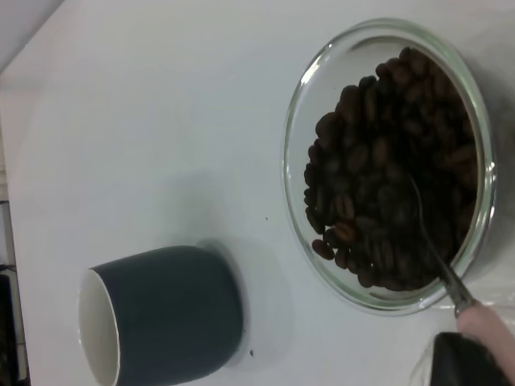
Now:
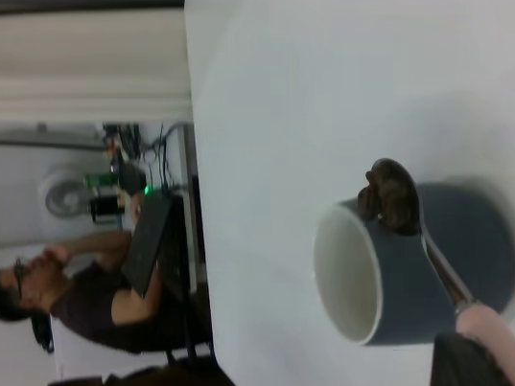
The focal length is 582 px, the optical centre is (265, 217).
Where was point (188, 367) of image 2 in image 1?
out of view
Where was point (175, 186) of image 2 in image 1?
[0, 266]
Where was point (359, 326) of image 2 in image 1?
[111, 374]
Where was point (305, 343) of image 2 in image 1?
out of view
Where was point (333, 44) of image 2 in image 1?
[114, 130]
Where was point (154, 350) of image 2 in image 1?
out of view
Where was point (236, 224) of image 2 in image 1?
[48, 299]
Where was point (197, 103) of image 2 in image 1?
[11, 182]
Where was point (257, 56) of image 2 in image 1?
[59, 138]
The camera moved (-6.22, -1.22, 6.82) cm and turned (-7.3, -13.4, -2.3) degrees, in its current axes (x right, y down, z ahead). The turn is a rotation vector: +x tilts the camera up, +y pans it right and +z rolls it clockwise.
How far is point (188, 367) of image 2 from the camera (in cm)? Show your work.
Same point in image 1: out of view, so can't triangulate
Estimated depth ≈ 187.3 cm
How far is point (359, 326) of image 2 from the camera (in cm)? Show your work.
Same point in image 1: (111, 374)
Lens distortion: small
With the camera's turn undone = (111, 374) rotated by (7.3, 13.4, 2.3) degrees = (248, 289)
Shift in x = 248 − 359 = -111 px
Pixels from centre = 248 − 265 = -17 px
Depth = (focal length × move right − pixels from centre × move ahead) ÷ shift = (582 × (-6.22) − (-17) × 6.82) ÷ (-111) = (-3620.04 − (-115.94)) ÷ (-111) = -3504.1 ÷ (-111) = 31.6 cm
